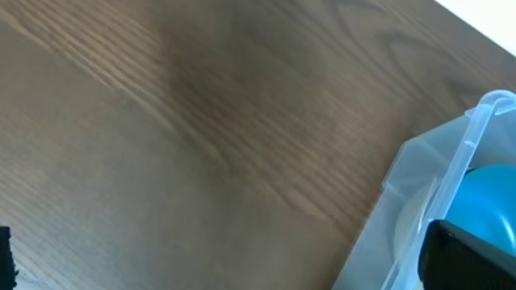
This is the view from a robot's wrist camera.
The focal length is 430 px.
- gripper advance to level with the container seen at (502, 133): 278 millimeters.
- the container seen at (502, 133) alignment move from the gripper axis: 283 millimeters to the right / 141 millimeters down.
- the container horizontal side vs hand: Right.
